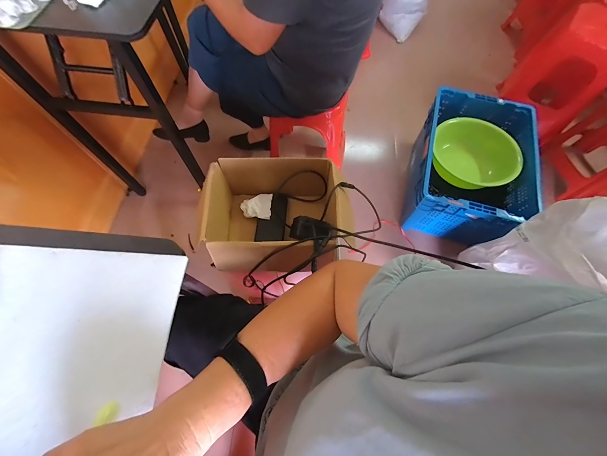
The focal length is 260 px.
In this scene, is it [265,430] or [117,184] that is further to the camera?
[117,184]

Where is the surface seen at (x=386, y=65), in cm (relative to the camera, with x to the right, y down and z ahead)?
(56.7, -110.3, 176.8)

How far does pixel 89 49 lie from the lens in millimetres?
881

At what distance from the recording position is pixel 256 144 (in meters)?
1.315

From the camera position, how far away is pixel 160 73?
1.427m

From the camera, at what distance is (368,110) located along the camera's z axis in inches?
76.74

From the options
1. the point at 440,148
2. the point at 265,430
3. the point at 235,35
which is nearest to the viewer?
the point at 265,430

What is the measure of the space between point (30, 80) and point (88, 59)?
27.8 centimetres

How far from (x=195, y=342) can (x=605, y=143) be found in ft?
6.492

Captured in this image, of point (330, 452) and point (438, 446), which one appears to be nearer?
point (438, 446)

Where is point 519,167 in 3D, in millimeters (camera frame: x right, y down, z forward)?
(819, -230, 986)

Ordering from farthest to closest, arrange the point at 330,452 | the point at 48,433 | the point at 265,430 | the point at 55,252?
the point at 265,430, the point at 55,252, the point at 48,433, the point at 330,452

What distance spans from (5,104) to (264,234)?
2.644 feet

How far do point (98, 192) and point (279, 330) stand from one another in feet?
3.673

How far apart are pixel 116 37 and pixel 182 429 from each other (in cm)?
70.3

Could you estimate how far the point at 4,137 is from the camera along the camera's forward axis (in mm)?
722

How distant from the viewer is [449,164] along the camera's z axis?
110.4 cm

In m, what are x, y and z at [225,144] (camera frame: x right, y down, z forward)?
(-0.388, -0.411, 1.282)

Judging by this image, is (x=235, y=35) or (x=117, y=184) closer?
(x=235, y=35)

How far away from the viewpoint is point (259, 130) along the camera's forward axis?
122.0 centimetres

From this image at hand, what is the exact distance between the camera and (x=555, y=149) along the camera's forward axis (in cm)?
120.1

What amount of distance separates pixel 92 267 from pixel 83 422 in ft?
0.534

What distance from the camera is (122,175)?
1066mm
